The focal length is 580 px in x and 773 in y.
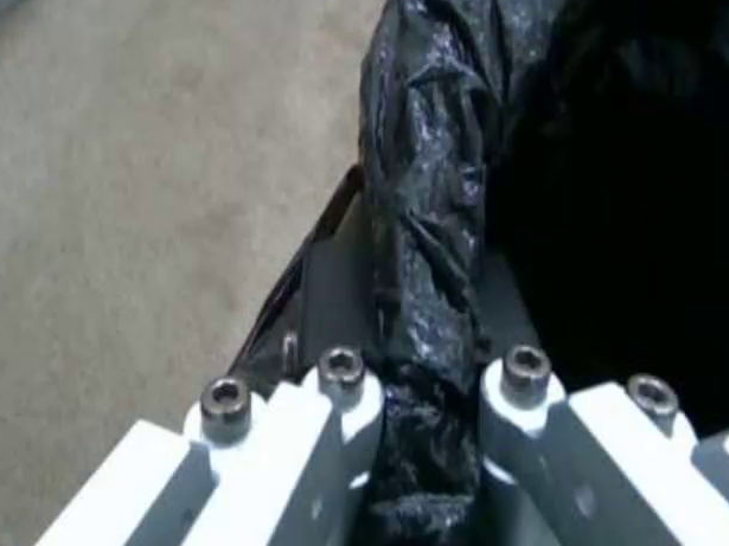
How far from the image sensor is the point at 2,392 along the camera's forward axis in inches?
17.21

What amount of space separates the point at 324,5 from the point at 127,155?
15.49 inches

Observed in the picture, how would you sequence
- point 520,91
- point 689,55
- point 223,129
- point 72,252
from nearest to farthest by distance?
point 520,91 < point 689,55 < point 72,252 < point 223,129

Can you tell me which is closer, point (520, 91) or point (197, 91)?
point (520, 91)

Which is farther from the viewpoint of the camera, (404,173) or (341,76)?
(341,76)

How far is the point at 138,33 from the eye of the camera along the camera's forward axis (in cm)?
69.7

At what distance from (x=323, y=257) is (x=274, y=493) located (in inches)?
1.97

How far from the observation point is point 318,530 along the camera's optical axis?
81mm

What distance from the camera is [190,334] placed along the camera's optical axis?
516mm

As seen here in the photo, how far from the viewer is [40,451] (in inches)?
16.81

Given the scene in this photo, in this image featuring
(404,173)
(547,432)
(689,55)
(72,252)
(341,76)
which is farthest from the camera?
(341,76)

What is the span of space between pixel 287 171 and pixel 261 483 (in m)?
0.602

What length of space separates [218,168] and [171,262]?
0.115 meters

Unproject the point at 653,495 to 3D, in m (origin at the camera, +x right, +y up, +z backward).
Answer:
(0.032, -0.019, -0.066)

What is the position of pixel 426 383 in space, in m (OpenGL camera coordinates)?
(0.010, -0.013, -0.094)

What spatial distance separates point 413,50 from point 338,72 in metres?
0.701

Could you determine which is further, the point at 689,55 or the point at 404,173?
the point at 689,55

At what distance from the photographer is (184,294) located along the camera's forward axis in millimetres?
535

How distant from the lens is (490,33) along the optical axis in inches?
4.72

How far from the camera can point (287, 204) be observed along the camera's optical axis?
0.634 m

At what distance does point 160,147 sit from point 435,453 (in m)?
0.586

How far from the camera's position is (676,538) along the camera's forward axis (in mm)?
62

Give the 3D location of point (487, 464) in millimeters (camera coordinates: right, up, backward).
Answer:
(19, -23, -93)
